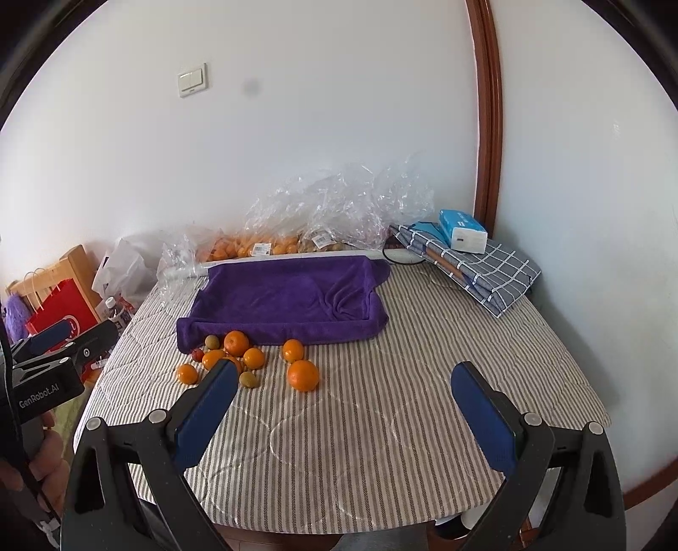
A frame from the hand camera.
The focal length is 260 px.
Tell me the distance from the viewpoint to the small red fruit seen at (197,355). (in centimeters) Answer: Roughly 37.2 centimeters.
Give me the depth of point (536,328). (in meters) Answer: I'd say 0.390 meters.
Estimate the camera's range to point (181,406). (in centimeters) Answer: 7.2 centimeters.
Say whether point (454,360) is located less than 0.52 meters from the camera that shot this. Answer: yes
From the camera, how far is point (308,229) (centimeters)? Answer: It's about 62.9 centimeters away.
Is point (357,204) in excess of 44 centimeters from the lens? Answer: yes
